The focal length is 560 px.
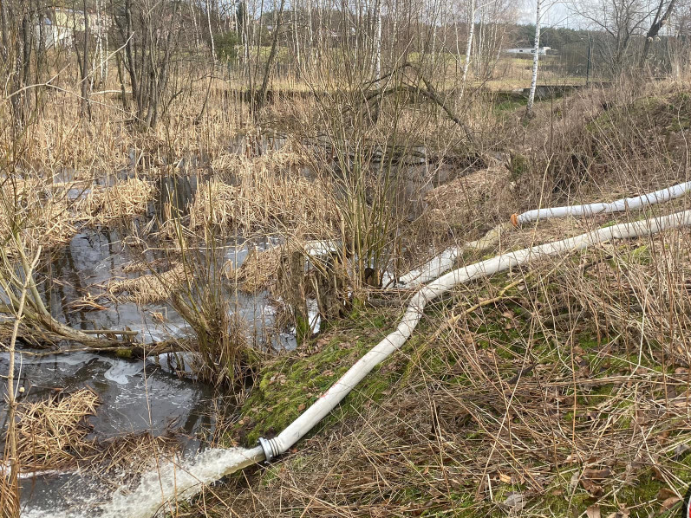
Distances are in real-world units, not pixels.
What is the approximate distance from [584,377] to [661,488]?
36.2 inches

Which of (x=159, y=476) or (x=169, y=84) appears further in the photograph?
(x=169, y=84)

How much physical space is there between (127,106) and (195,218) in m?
6.31

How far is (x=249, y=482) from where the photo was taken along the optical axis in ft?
12.2

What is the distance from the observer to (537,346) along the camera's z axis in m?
3.51

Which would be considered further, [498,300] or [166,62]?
[166,62]

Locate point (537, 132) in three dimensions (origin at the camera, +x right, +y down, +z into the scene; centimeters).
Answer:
(336, -220, 957)

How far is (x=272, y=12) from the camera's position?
16708 mm

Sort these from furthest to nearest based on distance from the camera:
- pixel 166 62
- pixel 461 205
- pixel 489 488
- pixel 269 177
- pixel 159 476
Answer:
pixel 166 62, pixel 269 177, pixel 461 205, pixel 159 476, pixel 489 488

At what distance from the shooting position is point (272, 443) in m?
3.80

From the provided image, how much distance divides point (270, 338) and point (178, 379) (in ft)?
2.88

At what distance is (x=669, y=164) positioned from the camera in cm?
324

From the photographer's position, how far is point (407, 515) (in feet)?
8.63

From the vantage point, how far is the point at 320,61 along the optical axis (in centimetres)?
457

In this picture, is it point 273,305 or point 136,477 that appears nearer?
point 136,477

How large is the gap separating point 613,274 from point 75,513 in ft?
12.3

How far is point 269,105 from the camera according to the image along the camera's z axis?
44.0 ft

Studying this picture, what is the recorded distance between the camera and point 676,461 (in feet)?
7.11

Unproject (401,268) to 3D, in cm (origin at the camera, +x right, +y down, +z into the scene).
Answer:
(54, 9, 524)

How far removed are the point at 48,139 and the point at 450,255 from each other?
6289 mm

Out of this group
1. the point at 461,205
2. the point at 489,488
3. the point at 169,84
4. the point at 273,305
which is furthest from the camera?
the point at 169,84

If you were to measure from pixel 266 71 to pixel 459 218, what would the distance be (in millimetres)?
8500

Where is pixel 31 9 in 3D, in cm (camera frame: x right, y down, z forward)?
(-562, -448, 1039)
